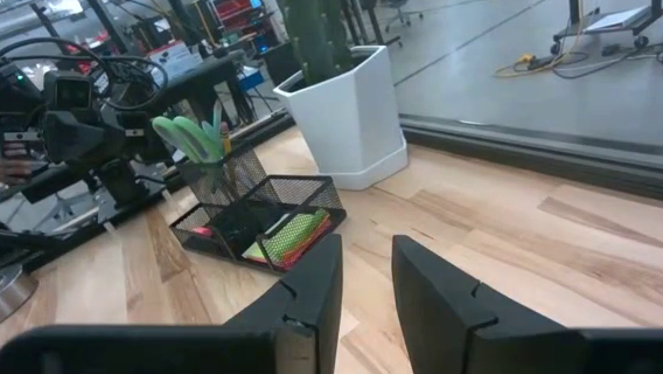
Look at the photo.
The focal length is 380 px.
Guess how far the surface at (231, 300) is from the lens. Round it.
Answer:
37 centimetres
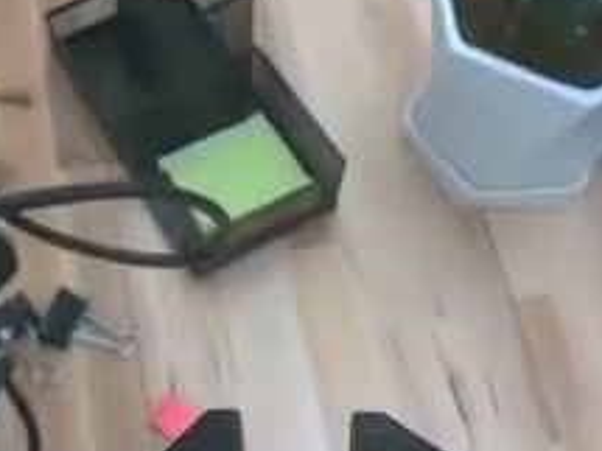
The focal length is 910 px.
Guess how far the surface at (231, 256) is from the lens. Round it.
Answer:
56 centimetres
